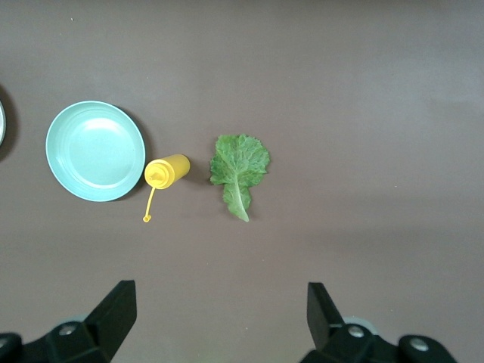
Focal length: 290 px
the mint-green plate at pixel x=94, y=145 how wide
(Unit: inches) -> 7.8 in
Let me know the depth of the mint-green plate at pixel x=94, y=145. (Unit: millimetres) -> 589 mm
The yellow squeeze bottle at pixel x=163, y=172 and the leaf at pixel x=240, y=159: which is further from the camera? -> the leaf
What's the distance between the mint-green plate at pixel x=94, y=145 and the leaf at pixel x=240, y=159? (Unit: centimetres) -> 29.7 cm
